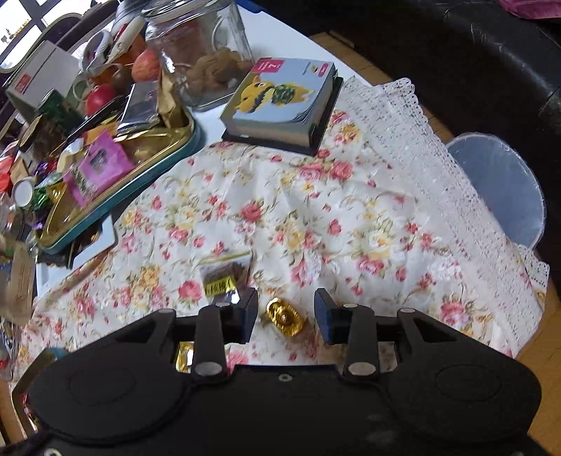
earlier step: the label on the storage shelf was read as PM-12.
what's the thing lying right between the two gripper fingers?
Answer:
it's a small, shiny gold-wrapped item.
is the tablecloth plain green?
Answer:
no, it's a white cloth with a pink floral print.
Could you tell me how far apart the bin at <501, 189> and pixel <294, 99> really are in cm?
Answer:
Close to 35.8 cm.
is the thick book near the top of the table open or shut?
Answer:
it's shut.
Is the point at <285, 317> nearer to the camera than the bin at <501, 189>, or the other way round?
Answer:
The point at <285, 317> is nearer.
At what distance from the camera does the small book at <281, 102> appear in cm?
Answer:
I'd say 27.8 cm.
Depth reading at pixel <325, 94> in cm?
Answer:
I'd estimate 29.3 cm.
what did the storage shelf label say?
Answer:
the shelf label said PM-12.
